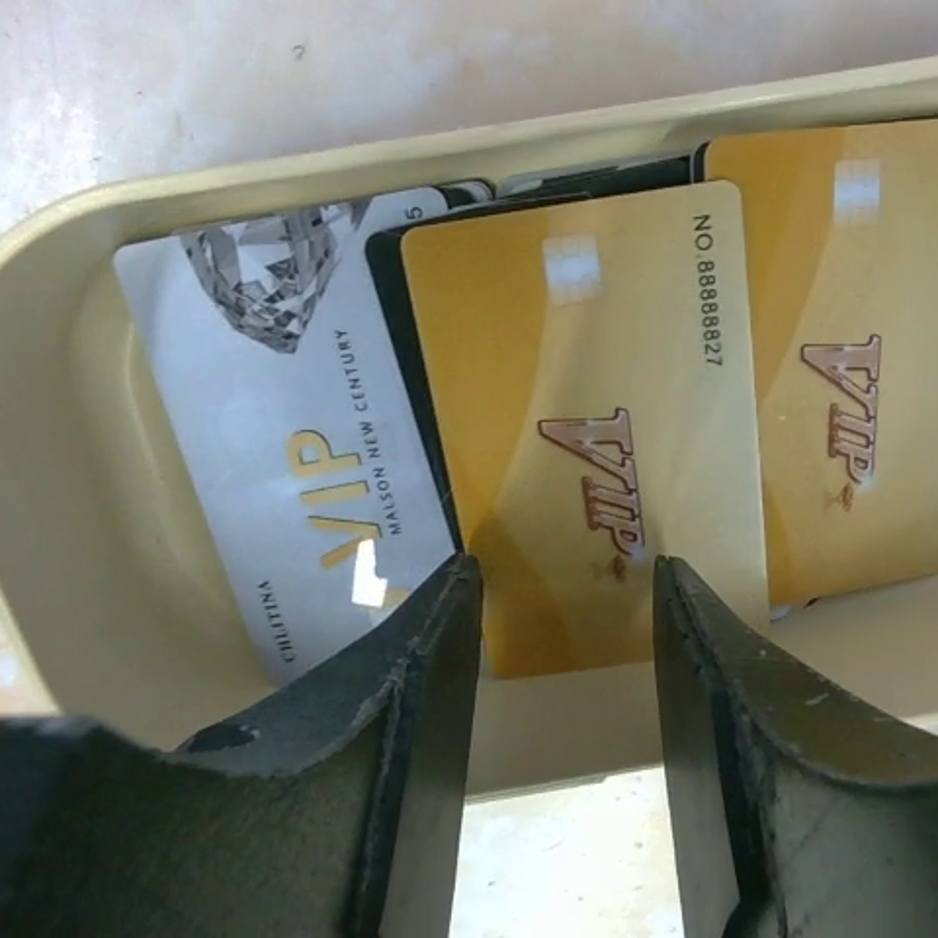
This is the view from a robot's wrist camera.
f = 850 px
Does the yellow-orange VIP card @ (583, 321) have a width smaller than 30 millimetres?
No
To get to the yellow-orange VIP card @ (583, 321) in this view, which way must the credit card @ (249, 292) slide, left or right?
right
